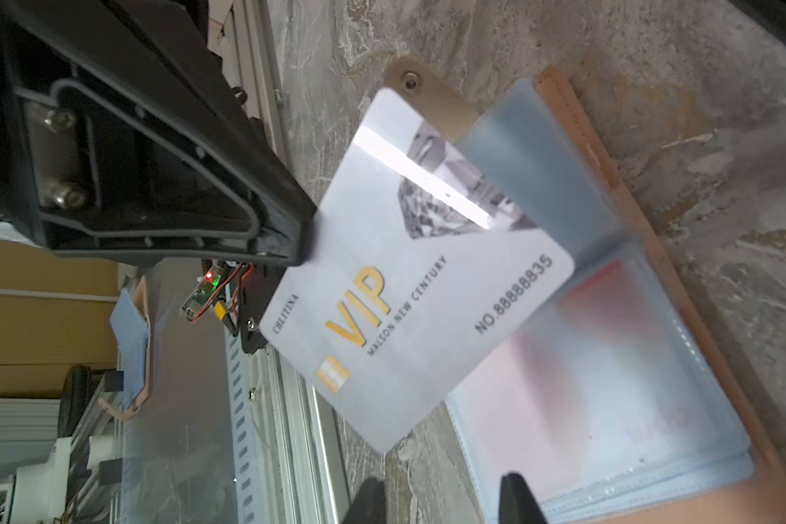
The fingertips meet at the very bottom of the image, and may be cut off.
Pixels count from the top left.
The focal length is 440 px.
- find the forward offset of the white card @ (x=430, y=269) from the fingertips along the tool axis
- Around 0.025 metres forward.
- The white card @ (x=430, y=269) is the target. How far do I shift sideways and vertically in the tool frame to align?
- It's 0.004 metres left and 0.040 metres up in the gripper's frame.
